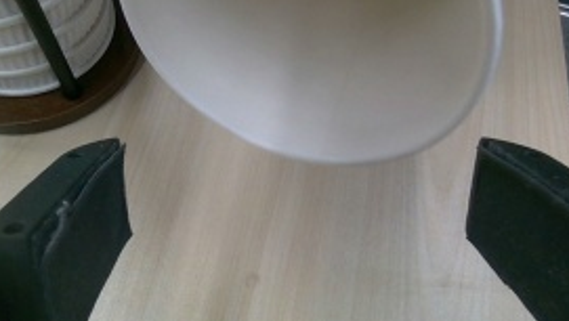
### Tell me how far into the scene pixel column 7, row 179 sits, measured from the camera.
approx. 18.4 centimeters

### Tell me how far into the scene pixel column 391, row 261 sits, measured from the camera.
approx. 20.2 centimeters

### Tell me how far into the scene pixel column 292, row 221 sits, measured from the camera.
approx. 20.1 centimeters

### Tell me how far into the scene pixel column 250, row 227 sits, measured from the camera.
approx. 19.6 centimeters

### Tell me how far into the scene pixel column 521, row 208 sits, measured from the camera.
approx. 8.3 centimeters

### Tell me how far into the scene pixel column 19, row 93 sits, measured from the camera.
approx. 18.6 centimeters

